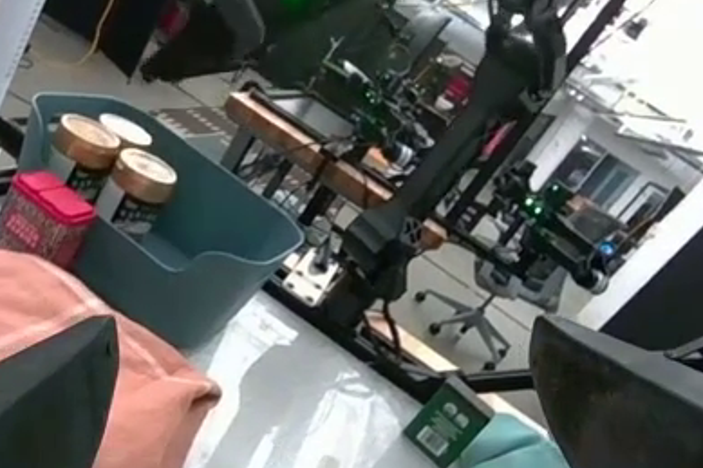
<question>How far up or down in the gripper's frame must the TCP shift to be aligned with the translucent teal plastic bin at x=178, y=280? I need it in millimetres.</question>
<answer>147 down</answer>
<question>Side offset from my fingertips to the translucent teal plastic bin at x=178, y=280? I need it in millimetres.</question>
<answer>97 left</answer>
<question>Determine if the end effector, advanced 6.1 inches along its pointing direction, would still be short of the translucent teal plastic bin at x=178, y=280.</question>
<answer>yes</answer>
